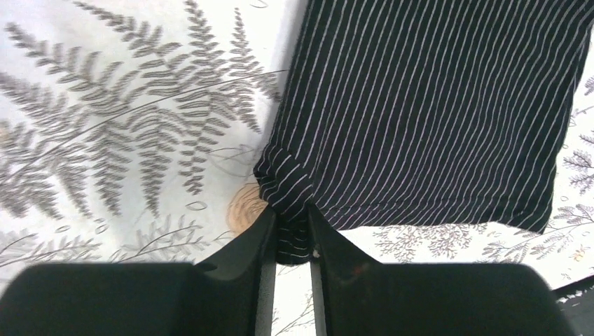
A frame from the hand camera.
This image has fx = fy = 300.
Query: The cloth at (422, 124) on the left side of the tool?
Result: no
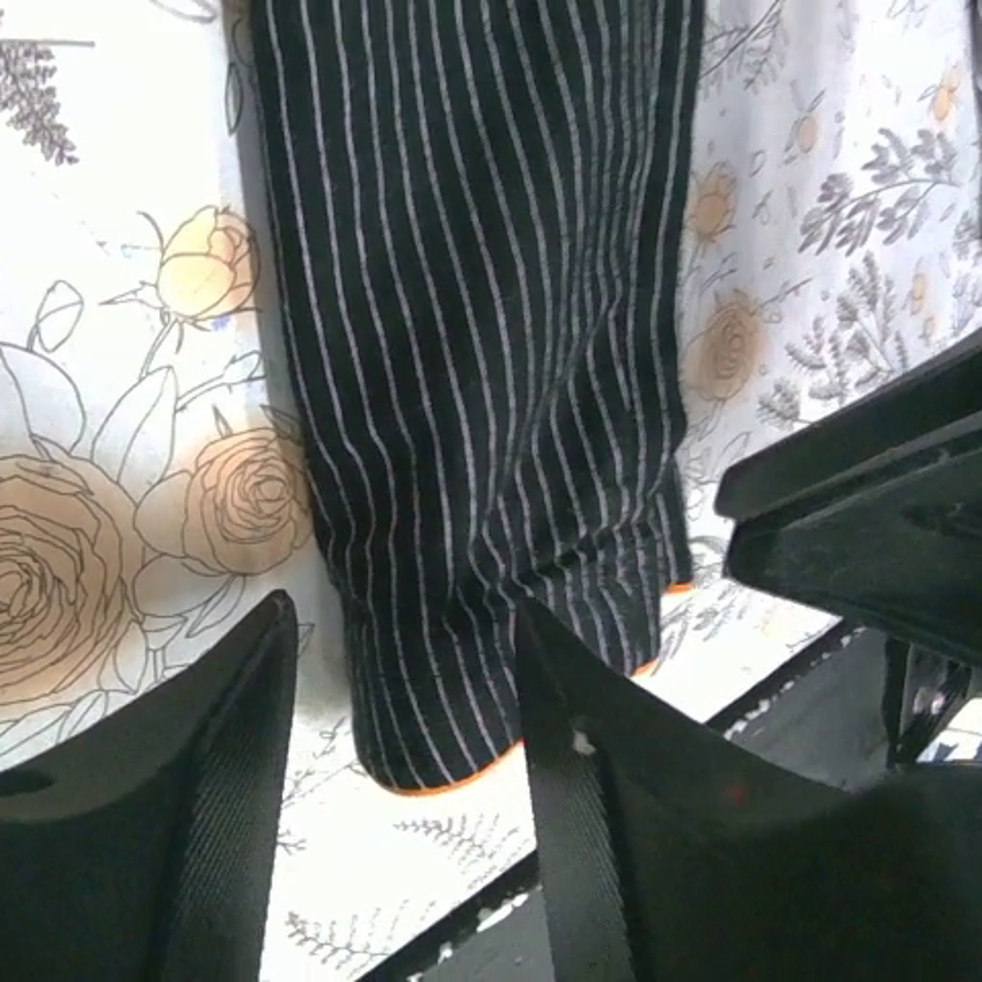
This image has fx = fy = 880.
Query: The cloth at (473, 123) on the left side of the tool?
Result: no
